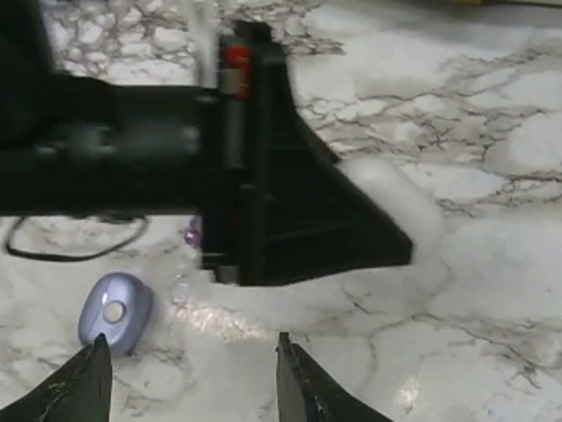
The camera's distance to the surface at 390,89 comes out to 47.9 centimeters.
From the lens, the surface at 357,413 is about 9.9 centimeters away.
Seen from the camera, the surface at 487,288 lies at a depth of 39.4 centimeters.
